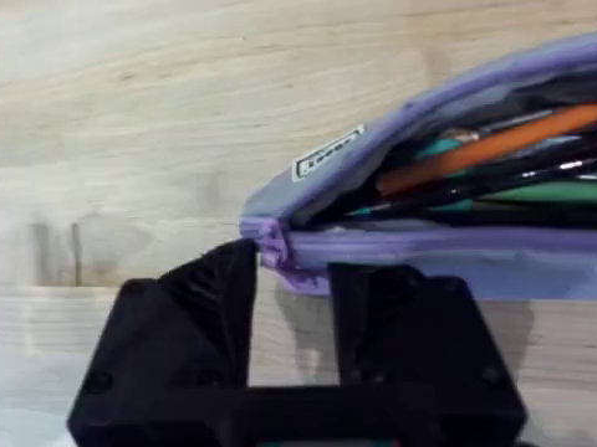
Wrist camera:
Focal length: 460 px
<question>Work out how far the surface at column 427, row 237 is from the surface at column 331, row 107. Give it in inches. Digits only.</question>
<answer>4.2</answer>
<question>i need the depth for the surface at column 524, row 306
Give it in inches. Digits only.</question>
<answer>9.3</answer>
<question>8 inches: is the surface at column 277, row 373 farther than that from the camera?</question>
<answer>Yes</answer>
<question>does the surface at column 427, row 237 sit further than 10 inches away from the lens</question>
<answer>No</answer>
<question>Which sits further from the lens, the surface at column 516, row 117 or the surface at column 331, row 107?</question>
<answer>surface at column 331, row 107</answer>
